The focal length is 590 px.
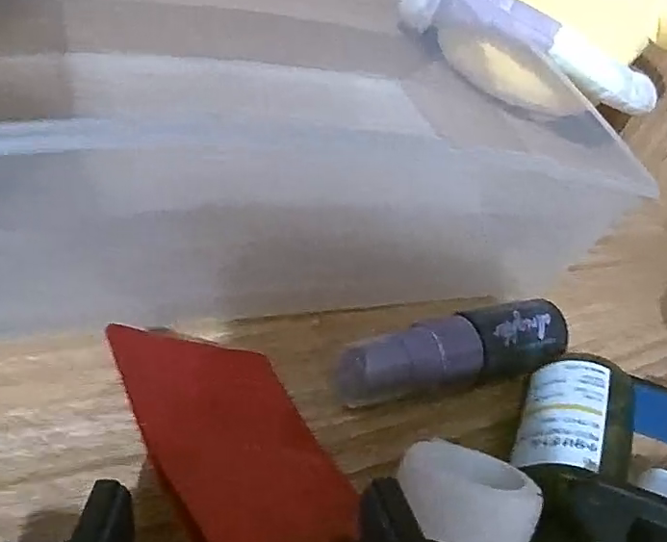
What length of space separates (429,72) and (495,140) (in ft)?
0.203

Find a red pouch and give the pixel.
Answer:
(249,495)

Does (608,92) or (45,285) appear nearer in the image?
(45,285)

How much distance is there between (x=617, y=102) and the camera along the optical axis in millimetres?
302

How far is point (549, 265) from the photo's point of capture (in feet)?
0.761

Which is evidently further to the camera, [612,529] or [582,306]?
[582,306]

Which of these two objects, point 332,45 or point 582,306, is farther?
point 332,45

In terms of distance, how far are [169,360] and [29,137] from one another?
7.3cm

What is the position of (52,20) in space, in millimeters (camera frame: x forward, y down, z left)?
(216, -111, 114)

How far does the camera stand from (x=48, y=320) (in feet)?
0.457

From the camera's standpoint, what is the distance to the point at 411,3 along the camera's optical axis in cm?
29.0

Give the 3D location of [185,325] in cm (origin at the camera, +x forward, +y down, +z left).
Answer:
(16.7, 1.6, 4.3)

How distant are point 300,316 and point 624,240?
0.798ft

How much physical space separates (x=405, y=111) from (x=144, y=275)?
20.9 cm

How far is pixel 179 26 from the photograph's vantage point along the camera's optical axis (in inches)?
9.79

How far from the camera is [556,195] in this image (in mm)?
181

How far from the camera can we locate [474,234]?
18.6 cm

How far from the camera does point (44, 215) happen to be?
0.351 ft
